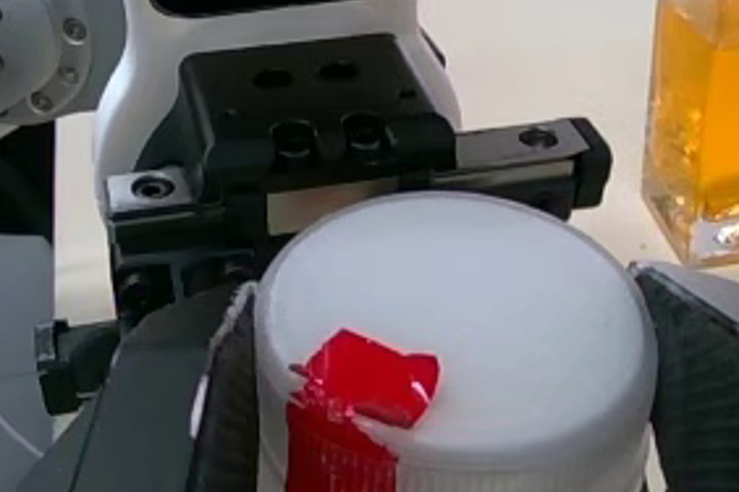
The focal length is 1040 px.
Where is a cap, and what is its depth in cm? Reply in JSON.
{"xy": [452, 346], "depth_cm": 8.9}
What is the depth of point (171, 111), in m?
0.155
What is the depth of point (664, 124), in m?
0.381
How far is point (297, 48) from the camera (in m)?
0.147
